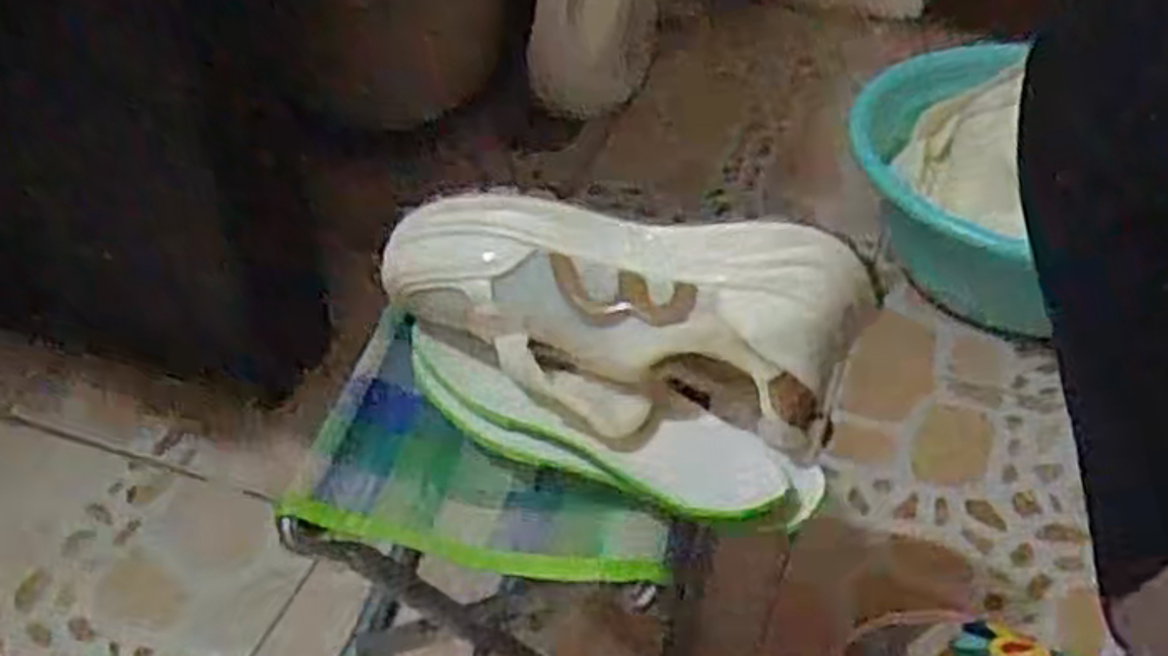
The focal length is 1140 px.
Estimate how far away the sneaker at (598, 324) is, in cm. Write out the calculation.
Edges: (380, 260), (868, 318)
Real size across the view ≈ 24.7 cm
Apparent size = √((868 − 380)² + (318 − 260)²) = 491 px
Distance = focal length × real size / apparent size = 1140 × 24.7 / 491 = 57.3 cm
